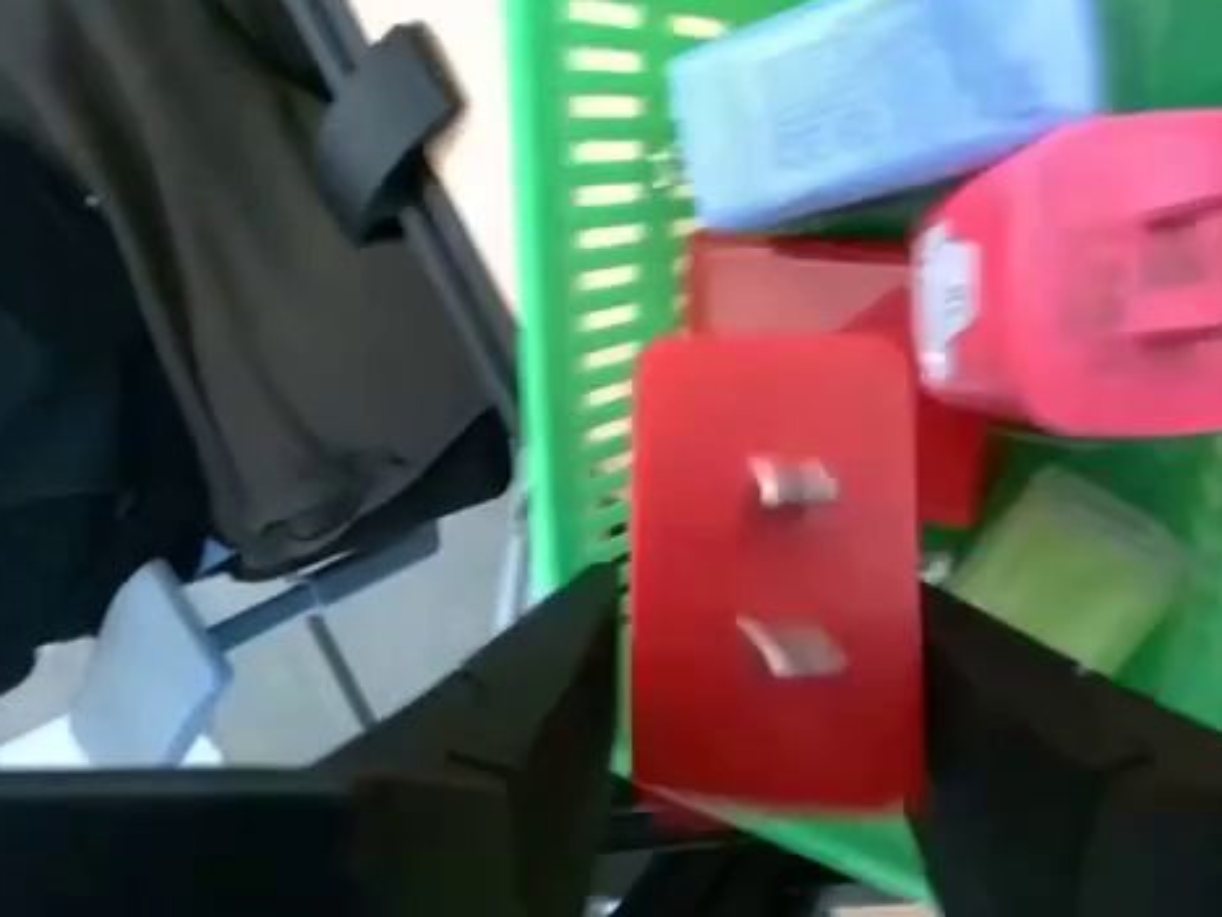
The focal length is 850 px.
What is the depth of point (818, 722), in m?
0.082
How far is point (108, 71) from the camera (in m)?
0.415
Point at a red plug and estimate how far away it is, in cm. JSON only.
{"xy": [1137, 259], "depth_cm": 9.0}
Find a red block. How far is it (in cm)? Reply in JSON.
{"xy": [774, 565], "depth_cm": 8.3}
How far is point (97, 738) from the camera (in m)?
0.574
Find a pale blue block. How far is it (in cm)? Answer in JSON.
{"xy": [876, 95], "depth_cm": 11.3}
